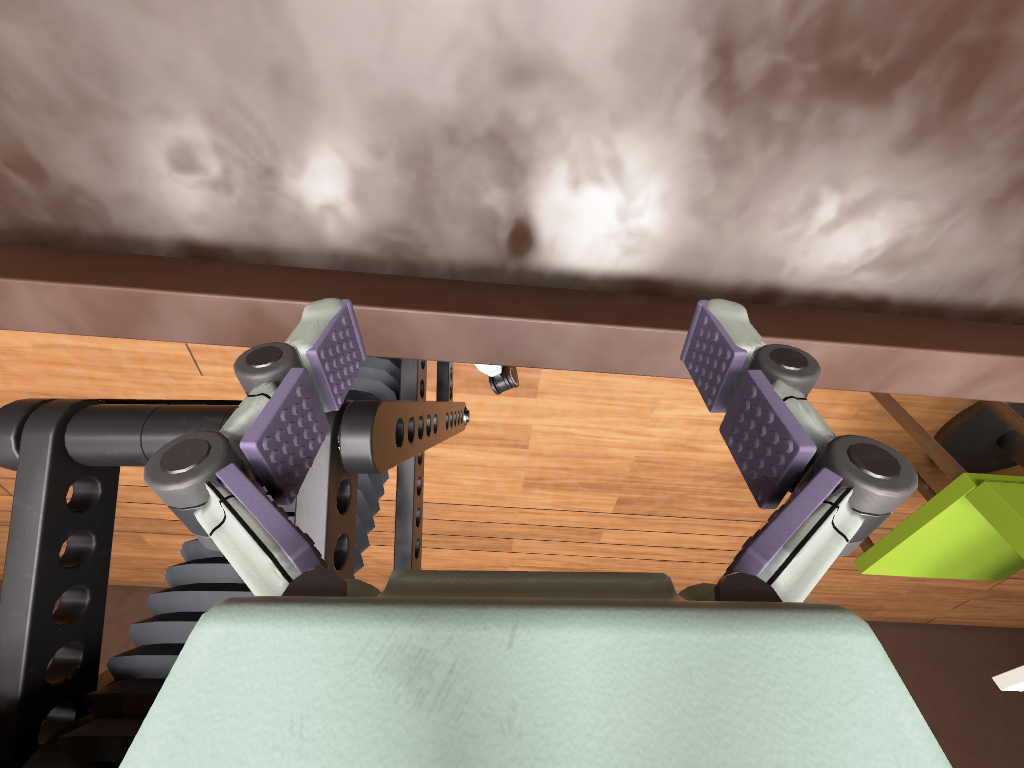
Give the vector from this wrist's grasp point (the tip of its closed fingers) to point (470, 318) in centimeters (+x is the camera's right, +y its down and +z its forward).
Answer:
(-2.6, -1.8, 9.5)

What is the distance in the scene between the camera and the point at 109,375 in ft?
4.57

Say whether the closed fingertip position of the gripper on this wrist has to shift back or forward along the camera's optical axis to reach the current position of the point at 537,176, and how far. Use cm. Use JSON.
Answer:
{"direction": "forward", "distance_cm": 8.5}

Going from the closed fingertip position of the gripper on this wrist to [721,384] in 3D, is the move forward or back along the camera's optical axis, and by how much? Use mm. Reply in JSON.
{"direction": "back", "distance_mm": 22}

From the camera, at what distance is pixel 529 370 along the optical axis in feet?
4.46

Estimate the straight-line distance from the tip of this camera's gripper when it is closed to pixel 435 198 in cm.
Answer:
13.2

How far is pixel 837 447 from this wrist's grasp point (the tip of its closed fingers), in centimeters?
8.7

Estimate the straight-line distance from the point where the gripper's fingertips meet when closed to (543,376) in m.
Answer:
1.24

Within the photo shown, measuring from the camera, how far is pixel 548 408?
4.812ft

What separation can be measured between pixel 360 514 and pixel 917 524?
4.659 feet

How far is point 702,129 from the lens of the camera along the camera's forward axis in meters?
0.21

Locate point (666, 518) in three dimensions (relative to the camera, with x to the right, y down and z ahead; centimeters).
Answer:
(69.0, 60.0, 189.9)

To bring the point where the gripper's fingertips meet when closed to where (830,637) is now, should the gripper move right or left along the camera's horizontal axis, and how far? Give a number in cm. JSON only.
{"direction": "right", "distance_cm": 3.0}

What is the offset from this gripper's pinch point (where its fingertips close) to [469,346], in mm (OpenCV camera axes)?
(-28, -3, 107)

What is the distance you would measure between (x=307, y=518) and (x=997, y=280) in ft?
1.48

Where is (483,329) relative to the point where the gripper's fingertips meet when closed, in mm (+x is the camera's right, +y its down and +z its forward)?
(-20, -12, 99)

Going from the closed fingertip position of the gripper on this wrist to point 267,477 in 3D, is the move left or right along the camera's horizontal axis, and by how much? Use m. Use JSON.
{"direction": "left", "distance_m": 0.057}

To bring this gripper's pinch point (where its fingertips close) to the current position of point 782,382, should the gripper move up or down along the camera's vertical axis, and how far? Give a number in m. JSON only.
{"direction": "down", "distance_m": 0.018}

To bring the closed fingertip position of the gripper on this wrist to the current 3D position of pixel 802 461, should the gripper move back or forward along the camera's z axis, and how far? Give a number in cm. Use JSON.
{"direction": "back", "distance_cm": 5.1}

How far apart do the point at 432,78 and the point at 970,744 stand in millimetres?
3661
